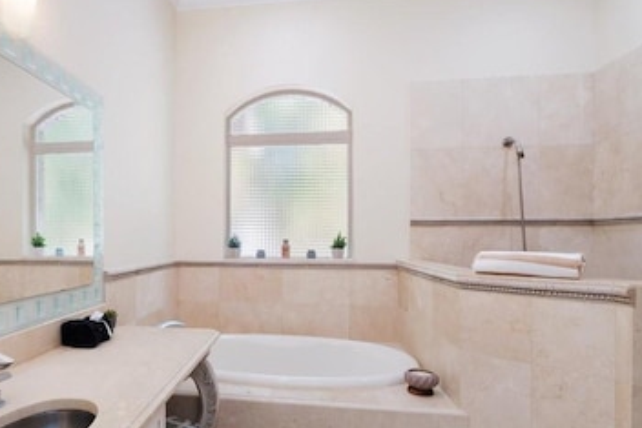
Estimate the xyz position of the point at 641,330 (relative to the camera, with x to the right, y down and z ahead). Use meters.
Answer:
(0.96, 0.39, 1.49)

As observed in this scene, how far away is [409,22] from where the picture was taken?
2.98 metres

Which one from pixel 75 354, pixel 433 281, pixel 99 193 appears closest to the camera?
pixel 75 354

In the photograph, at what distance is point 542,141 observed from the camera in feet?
9.79

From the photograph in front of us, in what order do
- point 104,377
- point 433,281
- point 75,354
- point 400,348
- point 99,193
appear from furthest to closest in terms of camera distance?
point 400,348
point 433,281
point 99,193
point 75,354
point 104,377

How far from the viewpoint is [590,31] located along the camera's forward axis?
3051 millimetres

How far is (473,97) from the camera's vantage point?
9.71 ft

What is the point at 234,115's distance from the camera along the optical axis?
2908mm

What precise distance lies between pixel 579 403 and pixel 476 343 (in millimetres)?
358

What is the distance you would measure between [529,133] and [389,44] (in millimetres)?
1081

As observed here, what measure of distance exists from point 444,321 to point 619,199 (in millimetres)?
1461

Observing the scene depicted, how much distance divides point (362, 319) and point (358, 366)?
1.16 feet

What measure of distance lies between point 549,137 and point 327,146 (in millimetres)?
1393

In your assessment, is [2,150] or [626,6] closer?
[2,150]

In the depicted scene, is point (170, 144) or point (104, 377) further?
point (170, 144)

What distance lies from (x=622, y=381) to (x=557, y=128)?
190cm

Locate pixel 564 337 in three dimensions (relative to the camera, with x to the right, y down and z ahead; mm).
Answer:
(822, 463, 1615)

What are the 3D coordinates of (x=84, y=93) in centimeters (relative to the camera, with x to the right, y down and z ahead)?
(-98, -49, 147)

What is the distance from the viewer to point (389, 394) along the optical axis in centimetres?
183

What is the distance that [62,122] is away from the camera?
133 centimetres

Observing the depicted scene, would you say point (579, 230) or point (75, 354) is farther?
point (579, 230)

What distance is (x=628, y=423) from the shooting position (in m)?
1.49

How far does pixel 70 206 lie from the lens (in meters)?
1.34
